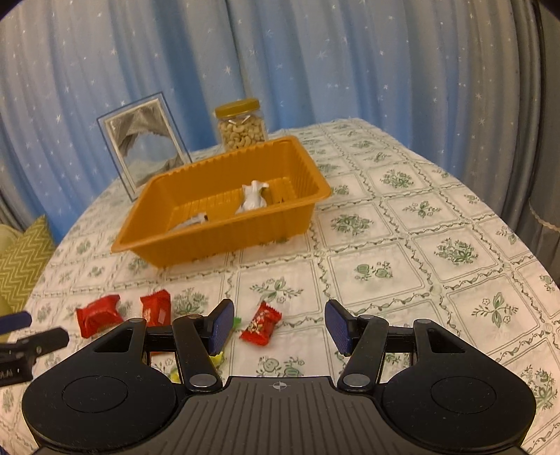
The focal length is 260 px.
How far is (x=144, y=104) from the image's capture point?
49.0 cm

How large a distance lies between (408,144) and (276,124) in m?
0.505

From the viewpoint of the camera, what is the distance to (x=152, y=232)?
362 millimetres

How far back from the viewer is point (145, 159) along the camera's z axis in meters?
0.517

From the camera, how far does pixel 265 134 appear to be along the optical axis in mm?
514

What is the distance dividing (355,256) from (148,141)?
51.3cm

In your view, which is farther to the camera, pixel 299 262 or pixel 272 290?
pixel 299 262

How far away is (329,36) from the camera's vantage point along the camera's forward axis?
1.918 ft

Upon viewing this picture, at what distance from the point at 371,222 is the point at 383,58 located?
0.722 metres

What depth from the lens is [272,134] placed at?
72.0 cm

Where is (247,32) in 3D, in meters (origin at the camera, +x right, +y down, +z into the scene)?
(-0.091, -0.605, 0.570)

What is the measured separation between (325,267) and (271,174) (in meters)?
0.230

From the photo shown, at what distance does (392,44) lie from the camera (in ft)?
2.056

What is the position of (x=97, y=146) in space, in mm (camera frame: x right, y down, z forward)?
(-676, -357, 753)

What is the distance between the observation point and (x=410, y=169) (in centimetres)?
38.8

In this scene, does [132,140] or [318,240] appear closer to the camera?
[318,240]

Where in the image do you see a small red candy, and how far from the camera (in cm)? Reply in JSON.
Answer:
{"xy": [261, 324], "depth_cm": 21.3}

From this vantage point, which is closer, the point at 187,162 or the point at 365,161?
the point at 365,161
